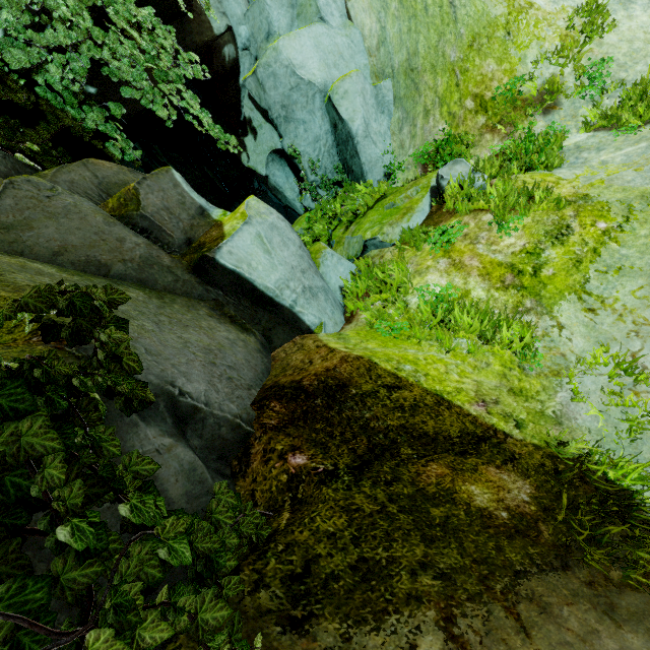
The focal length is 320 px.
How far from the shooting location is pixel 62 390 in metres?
1.44

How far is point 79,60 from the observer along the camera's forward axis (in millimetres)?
5195

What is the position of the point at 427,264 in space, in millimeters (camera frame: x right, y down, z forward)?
(1698, -1005, 5406)

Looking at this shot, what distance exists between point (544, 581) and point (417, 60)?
1064cm

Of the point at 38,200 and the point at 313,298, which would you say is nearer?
the point at 38,200

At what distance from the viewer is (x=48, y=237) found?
10.3 ft

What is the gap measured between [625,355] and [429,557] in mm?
3126

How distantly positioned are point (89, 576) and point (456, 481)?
233 centimetres

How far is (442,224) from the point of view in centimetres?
609

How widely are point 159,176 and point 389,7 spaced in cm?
823

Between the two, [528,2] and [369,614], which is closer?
[369,614]

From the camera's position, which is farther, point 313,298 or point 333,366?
point 313,298

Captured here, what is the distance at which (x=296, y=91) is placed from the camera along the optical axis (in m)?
9.06

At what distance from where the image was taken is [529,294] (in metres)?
4.59

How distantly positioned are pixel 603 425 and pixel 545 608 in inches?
83.0

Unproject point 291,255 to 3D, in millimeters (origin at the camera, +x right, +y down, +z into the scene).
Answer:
(-503, -1060, 4953)

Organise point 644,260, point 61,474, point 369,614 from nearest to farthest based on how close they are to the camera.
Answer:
point 61,474 < point 369,614 < point 644,260

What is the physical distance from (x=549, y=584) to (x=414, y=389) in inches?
63.6

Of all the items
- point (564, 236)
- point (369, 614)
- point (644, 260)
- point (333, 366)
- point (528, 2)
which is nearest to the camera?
point (369, 614)

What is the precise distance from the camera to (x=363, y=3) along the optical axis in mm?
8711

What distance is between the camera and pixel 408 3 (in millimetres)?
8094

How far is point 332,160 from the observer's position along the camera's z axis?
10.3 m

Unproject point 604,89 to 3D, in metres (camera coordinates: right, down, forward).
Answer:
(5.69, -4.78, 6.61)
